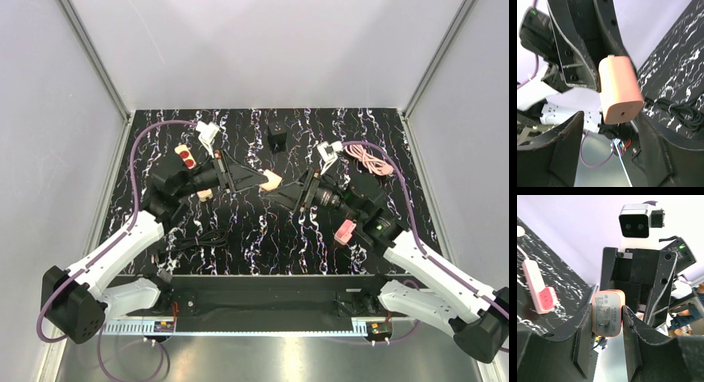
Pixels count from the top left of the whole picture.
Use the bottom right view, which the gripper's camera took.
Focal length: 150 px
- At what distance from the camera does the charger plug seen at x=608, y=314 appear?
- 137 mm
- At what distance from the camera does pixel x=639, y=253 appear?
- 220 mm
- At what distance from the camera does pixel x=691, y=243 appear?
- 701 mm
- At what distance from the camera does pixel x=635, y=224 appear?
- 213 mm
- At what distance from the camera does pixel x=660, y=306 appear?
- 212 mm
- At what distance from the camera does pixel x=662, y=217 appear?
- 201 mm
